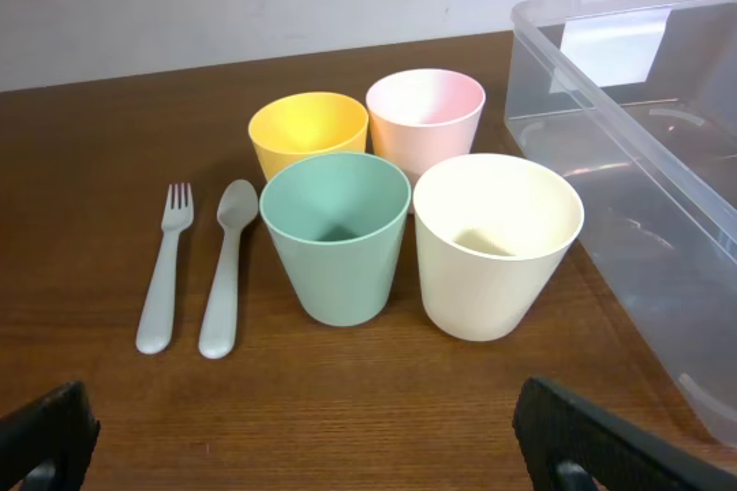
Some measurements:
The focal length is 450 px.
To get my fingers lined up with the white fork at <154, 325>, which way and how far do I move sideways (centimetres)? No need to be exact.
left 10
If we only count the gripper's forward direction, how far is the container at <658, 236> from the fingertips (centimetres)? No need to be exact. Digits only.
12
Depth reading at the white spoon at <236, 210> (centimetres)? No need to be exact. Digits only.
35
does the pink cup at <425, 102> fall within 10 centimetres of gripper tips
Return a boolean.
False
How big is the sideways gap from the hand to the white spoon at <236, 210>, and which way (centimetres)? No need to be exact.
left 6
Lateral offset direction of the container at <658, 236> relative to the TCP: left or right?
right
